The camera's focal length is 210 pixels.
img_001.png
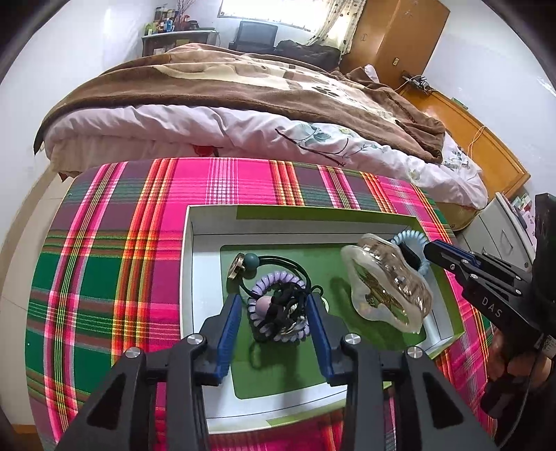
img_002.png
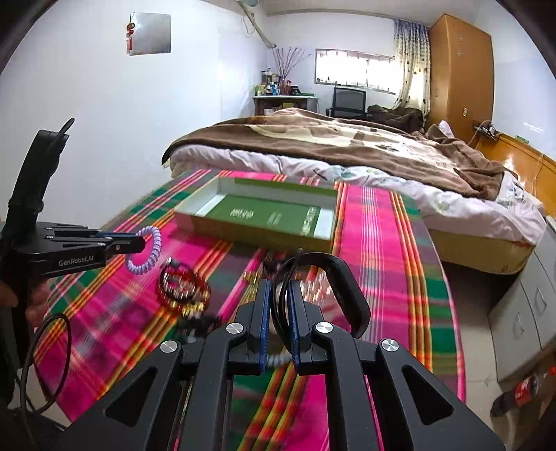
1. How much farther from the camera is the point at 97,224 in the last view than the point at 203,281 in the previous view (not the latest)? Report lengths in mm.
896mm.
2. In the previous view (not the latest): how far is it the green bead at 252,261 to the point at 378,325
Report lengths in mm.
122mm.
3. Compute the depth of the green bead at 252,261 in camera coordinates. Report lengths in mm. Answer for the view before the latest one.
157mm.
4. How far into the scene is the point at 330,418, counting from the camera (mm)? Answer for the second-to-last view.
112mm.
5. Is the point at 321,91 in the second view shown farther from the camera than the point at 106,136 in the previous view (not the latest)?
Yes.
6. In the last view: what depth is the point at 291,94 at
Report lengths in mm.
2386mm.
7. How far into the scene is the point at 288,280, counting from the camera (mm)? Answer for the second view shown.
117mm.
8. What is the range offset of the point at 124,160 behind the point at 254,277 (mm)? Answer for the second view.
882mm.
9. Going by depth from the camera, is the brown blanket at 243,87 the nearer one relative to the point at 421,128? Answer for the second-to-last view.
Yes.
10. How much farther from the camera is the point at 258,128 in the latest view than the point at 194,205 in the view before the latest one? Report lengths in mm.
835mm.
